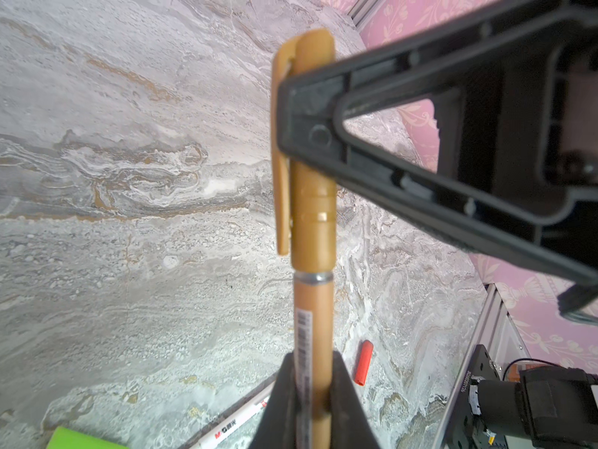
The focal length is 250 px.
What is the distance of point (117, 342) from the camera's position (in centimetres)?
17.4

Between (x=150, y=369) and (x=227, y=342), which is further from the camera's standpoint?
(x=227, y=342)

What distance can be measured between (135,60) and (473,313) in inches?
24.96

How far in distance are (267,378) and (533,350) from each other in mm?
710

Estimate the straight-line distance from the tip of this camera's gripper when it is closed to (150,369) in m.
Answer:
0.142

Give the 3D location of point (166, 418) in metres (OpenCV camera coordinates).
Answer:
(-0.087, 0.121, 0.175)

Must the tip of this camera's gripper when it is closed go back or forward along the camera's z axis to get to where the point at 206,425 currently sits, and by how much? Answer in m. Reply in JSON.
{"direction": "forward", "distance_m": 0.090}

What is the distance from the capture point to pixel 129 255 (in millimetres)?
194

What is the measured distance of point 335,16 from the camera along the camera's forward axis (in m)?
0.559

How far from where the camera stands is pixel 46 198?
17.8cm

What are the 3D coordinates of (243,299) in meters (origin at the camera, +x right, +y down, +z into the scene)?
(-0.049, 0.063, 0.231)

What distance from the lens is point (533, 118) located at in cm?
5.7

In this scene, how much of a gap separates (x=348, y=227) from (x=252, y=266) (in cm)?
15.5

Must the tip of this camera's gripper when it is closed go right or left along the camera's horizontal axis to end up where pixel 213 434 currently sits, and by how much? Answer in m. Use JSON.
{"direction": "left", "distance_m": 0.065}

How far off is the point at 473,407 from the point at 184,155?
1.603 ft

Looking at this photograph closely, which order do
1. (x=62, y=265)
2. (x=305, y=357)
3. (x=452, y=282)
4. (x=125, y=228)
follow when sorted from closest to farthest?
(x=305, y=357) → (x=62, y=265) → (x=125, y=228) → (x=452, y=282)

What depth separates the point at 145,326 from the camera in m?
0.185

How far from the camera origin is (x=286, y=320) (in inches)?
9.74

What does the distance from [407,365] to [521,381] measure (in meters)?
0.156

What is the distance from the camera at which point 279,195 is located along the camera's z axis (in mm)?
64

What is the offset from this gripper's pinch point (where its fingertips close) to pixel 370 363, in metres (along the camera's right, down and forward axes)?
(0.078, 0.102, 0.195)

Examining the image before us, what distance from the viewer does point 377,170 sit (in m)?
0.059

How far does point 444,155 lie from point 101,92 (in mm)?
266

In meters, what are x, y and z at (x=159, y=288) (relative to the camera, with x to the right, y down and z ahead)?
(-0.104, 0.045, 0.197)

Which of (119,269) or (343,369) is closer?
(343,369)

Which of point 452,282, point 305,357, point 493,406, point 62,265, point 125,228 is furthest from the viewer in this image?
point 452,282

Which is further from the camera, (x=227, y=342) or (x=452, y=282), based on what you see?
(x=452, y=282)
